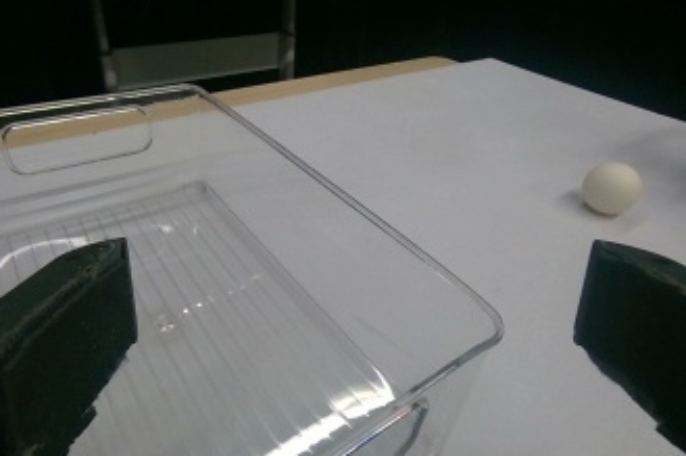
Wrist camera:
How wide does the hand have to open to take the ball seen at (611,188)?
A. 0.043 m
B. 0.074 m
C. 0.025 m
A. 0.043 m
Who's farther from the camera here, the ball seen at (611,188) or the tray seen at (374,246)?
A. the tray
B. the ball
B. the ball
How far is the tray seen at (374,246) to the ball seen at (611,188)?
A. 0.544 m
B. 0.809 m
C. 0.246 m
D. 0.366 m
C. 0.246 m
